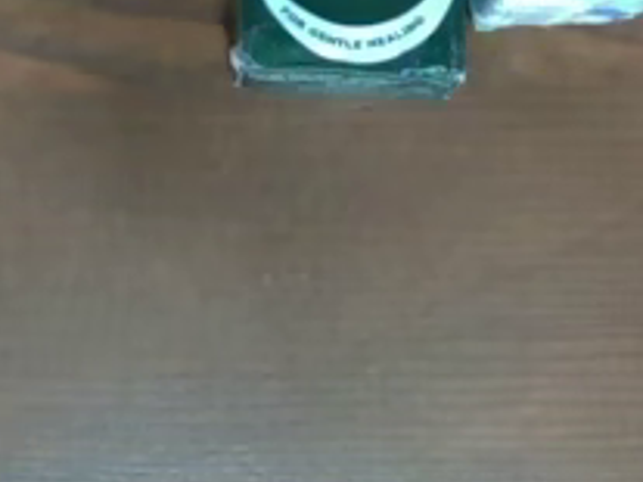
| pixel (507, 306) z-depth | 300 mm |
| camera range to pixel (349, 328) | 295 mm |
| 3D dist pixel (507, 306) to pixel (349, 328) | 48 mm |
